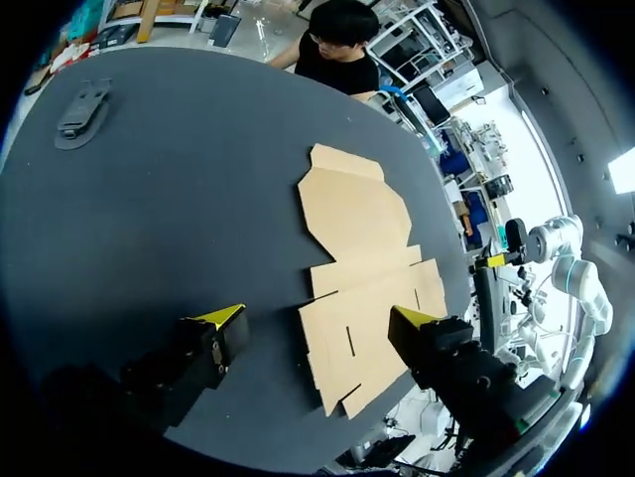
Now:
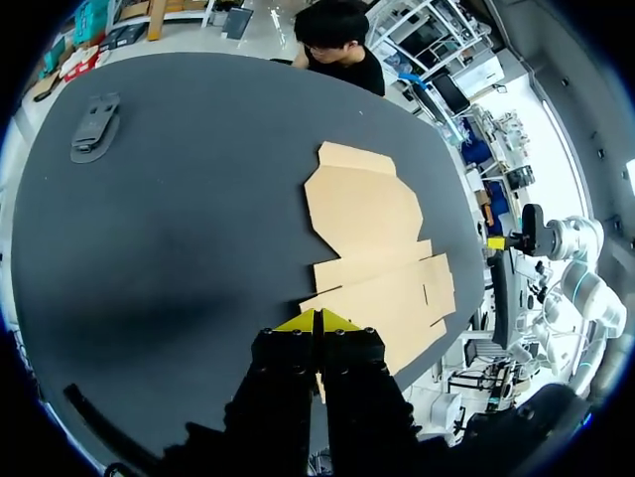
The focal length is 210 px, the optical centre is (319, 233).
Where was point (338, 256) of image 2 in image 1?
[334, 260]
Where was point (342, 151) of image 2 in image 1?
[333, 154]
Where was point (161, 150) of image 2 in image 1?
[149, 141]
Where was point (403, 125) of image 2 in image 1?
[389, 132]
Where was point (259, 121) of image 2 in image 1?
[251, 120]
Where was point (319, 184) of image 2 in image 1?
[312, 185]
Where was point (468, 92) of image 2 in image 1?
[448, 104]
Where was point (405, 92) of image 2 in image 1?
[385, 105]
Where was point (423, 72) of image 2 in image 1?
[403, 84]
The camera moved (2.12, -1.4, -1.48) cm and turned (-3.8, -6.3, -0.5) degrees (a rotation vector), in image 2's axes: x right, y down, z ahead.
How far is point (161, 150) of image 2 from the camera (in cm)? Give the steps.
Match in image 1: (149, 141)
Lens distortion: too large to triangulate
Estimated depth ≈ 18.5 cm
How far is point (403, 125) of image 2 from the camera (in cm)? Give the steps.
Match in image 1: (389, 132)
Lens distortion: too large to triangulate
Estimated depth ≈ 49.3 cm
